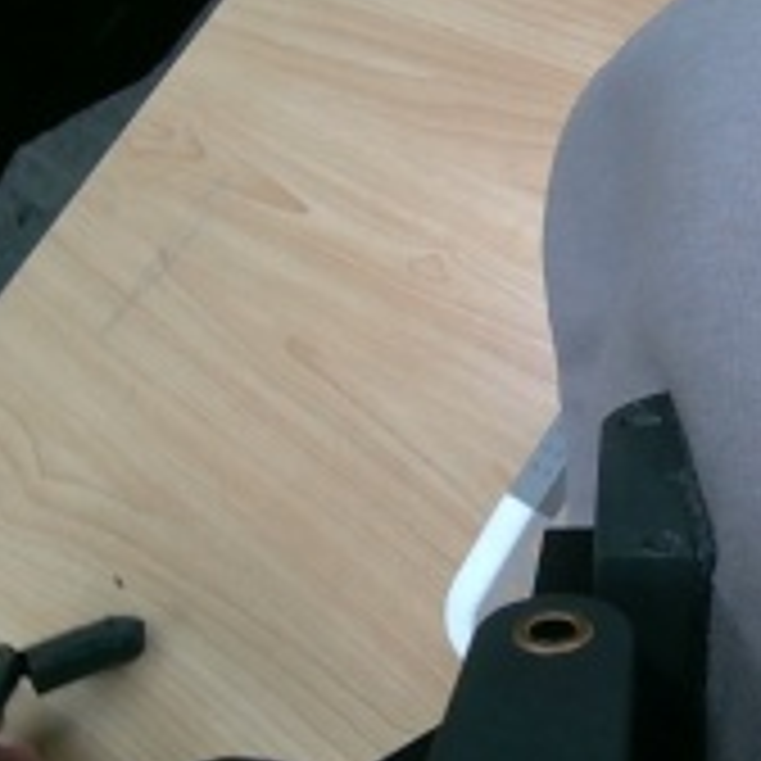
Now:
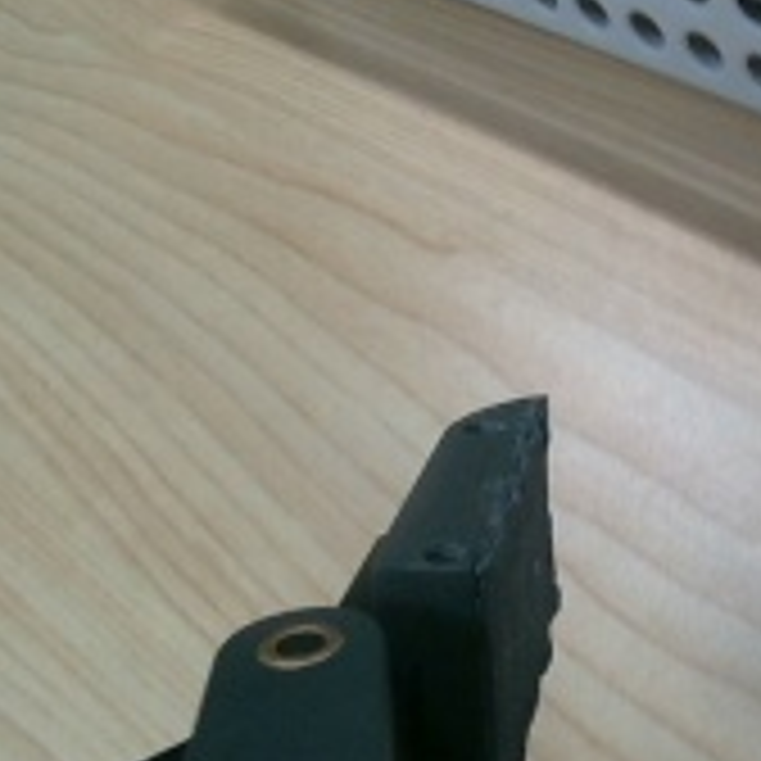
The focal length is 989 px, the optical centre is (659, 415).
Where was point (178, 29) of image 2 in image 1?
hidden
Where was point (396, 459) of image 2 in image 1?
out of view
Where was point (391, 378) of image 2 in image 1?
out of view
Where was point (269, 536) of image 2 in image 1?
out of view
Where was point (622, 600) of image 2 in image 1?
out of view
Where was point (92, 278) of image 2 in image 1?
out of view
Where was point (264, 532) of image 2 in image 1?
out of view
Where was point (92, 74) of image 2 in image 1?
out of view
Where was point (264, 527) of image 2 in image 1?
out of view
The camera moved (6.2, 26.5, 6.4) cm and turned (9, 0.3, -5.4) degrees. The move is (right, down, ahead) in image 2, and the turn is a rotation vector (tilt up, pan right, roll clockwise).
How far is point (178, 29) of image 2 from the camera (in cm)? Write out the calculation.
Match in image 1: hidden, so can't triangulate
Depth by eye ≈ 25.5 cm
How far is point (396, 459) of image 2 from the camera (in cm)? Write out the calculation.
Match in image 1: out of view, so can't triangulate
Depth by eye ≈ 17.6 cm
